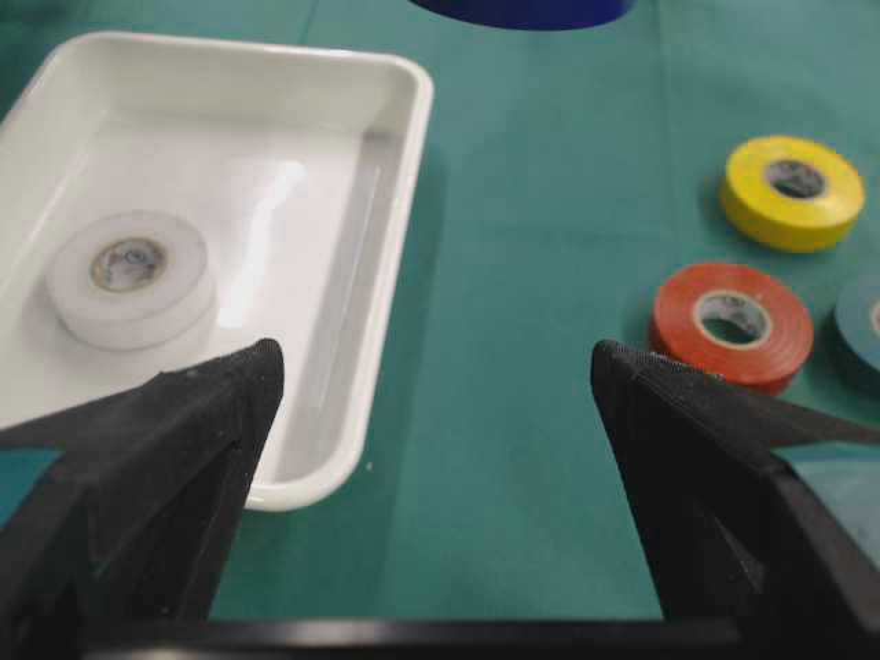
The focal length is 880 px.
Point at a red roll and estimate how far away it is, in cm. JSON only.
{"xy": [732, 294], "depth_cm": 42.9}
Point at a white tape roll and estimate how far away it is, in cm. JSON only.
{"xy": [129, 282], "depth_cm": 42.7}
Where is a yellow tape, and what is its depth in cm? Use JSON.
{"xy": [792, 193], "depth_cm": 50.3}
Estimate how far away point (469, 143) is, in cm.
52.5
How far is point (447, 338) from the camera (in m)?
0.431
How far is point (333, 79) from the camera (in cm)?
51.5
